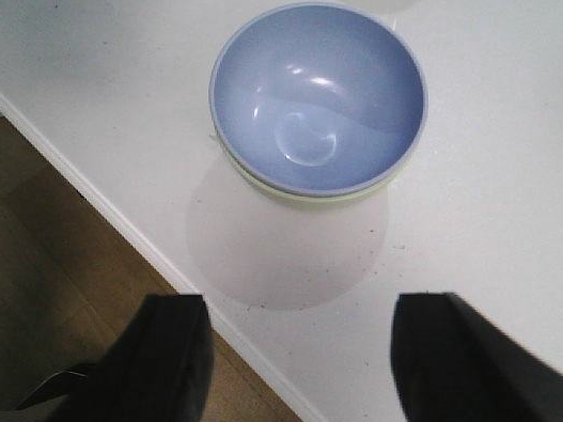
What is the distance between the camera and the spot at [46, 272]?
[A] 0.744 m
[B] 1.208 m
[B]
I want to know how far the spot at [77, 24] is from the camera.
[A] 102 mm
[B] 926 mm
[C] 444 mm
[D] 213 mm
[C]
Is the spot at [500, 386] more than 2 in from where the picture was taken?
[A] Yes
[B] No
[A]
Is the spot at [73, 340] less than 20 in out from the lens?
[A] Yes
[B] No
[B]
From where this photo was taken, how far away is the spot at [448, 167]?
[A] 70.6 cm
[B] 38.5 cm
[B]
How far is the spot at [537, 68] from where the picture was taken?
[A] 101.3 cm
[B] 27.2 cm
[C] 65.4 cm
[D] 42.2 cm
[D]
